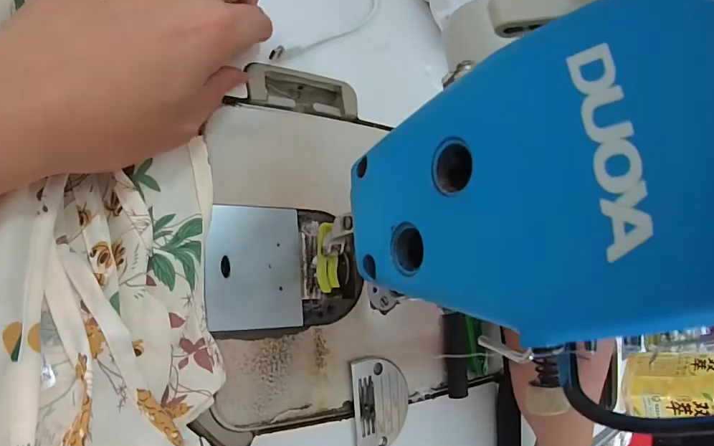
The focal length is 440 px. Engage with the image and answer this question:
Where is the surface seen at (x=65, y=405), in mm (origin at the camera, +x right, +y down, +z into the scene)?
(-94, 59, 112)

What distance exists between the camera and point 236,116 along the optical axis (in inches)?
9.13

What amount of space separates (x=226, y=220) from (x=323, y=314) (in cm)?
7.6

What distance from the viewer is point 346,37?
0.970 feet

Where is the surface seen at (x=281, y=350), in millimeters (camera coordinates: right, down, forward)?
(-38, 66, 220)

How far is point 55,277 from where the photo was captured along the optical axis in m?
0.129

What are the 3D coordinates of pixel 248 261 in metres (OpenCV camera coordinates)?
(-0.055, 0.019, 0.219)

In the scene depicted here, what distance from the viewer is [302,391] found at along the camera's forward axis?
0.223 metres

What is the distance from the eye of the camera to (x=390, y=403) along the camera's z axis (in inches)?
10.03

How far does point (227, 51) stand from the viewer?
162 millimetres

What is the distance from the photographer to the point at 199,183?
208mm

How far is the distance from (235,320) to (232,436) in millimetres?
59

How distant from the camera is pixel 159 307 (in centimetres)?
17.1

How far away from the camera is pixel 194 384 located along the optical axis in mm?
176
